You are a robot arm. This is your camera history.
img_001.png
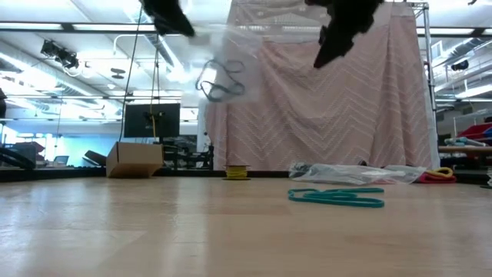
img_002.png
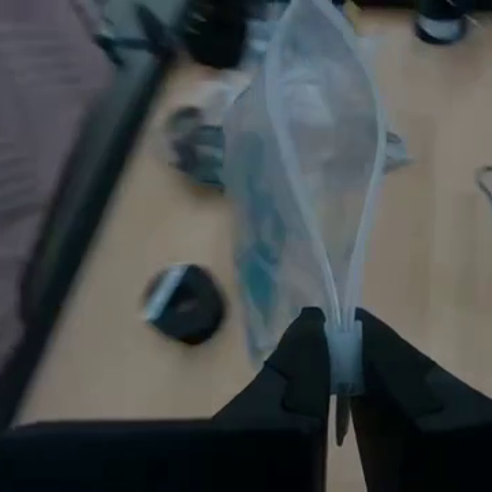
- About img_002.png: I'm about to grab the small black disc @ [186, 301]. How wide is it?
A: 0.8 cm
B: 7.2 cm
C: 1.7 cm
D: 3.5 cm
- B
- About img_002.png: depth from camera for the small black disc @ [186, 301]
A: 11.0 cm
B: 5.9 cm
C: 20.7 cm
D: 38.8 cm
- D
